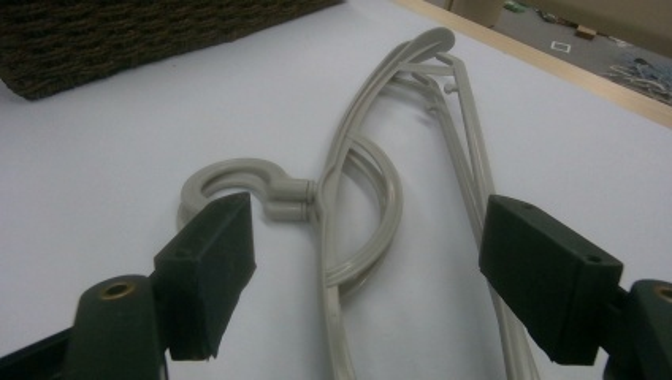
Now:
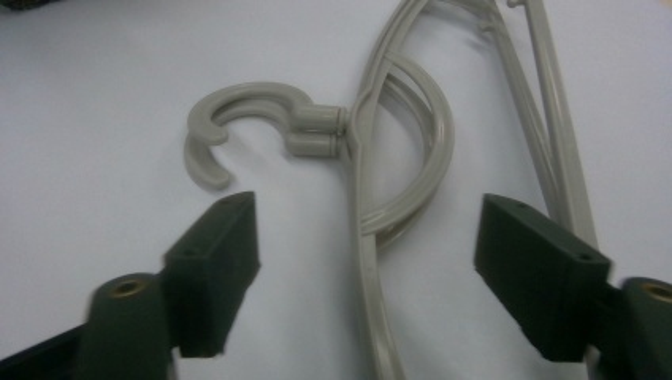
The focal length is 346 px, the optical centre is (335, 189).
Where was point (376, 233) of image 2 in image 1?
[339, 284]
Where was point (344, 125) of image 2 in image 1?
[312, 195]
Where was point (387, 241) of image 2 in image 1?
[350, 290]
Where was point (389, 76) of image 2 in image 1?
[350, 151]
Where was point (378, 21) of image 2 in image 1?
[342, 103]
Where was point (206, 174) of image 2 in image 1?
hidden
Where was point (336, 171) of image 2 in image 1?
[307, 233]
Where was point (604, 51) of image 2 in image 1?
[528, 124]
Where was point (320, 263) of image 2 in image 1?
[294, 313]
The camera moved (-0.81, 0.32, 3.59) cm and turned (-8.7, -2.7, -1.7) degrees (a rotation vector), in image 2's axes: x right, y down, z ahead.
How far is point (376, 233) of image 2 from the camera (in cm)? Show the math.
Same point in image 1: (339, 284)
Lens distortion: small
Without the rotation = (339, 284) rotated by (8.7, 2.7, 1.7) degrees = (353, 230)
Parallax in x = 353 - 376 = -23 px
Pixels from centre = 353 - 335 = 18 px
Depth = (focal length * move right - pixels from centre * move ahead) / parallax = (346 * (-0.81) - 18 * 3.59) / (-23) = (-280.26 - 64.62) / (-23) = -344.88 / (-23) = 15.0 cm
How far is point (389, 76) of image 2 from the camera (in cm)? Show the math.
Same point in image 1: (350, 151)
Lens distortion: small
Without the rotation = (350, 151) rotated by (8.7, 2.7, 1.7) degrees = (369, 97)
Parallax in y = 97 - 76 = 21 px
Pixels from centre = 97 - 189 = -92 px
Depth = (focal length * move down - pixels from centre * move ahead) / parallax = (346 * 0.32 - (-92) * 3.59) / 21 = (110.72 - (-330.28)) / 21 = 441 / 21 = 21.0 cm
